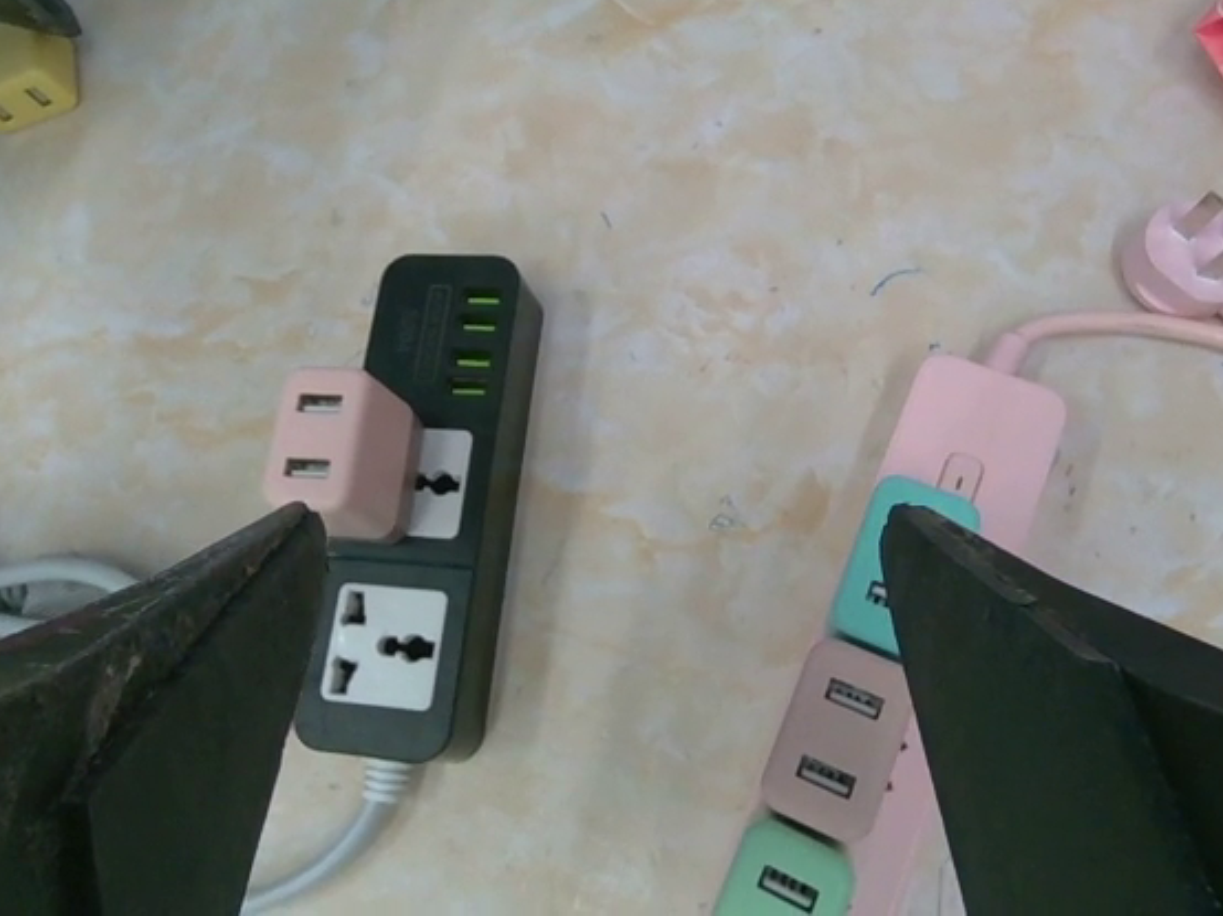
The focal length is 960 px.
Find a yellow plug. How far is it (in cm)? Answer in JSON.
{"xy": [14, 65], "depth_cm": 38.2}
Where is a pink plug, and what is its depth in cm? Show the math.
Location: (1190, 259)
Endpoints: (1194, 316), (1220, 197)
Span in pixels = sqrt((1220 - 1194)**2 + (316 - 197)**2) = 122 px
Actual span ~ 3.6 cm
Depth = focal length * actual span / span in pixels = 960 * 3.6 / 122 = 28.3 cm
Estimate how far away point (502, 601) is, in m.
0.306
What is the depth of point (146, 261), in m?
0.373
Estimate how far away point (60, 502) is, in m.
0.342
